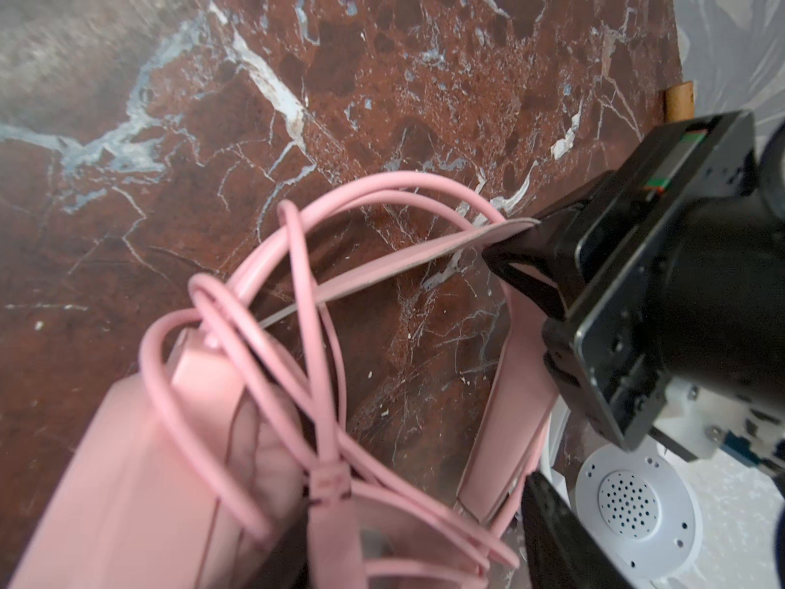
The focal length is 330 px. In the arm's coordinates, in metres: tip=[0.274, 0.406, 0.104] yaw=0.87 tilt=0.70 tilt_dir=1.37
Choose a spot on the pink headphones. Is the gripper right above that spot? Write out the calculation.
Pink headphones: pixel (177, 499)
Going straight down, the gripper lands at: (318, 379)
Gap right in the image ≈ -0.055 m
Gap up in the image ≈ 0.016 m (measured parallel to the ground, though from here the point appears below the landing spot)
Image right, in the arm's axes = (cos(yaw), sin(yaw)) = (cos(0.87), sin(0.87)) = (0.645, 0.764)
Image up, in the arm's axes = (-sin(yaw), cos(yaw)) = (-0.764, 0.645)
Move = gap right × image right + gap up × image up = -0.055 × (0.645, 0.764) + 0.016 × (-0.764, 0.645) = (-0.048, -0.032) m
New position = tip + move = (0.274, 0.406) + (-0.048, -0.032) = (0.226, 0.374) m
Distance to move = √((-0.048)² + (-0.032)²) = 0.058 m
Lined up (within 0.02 m)? 0.058 ≥ 0.02, so no
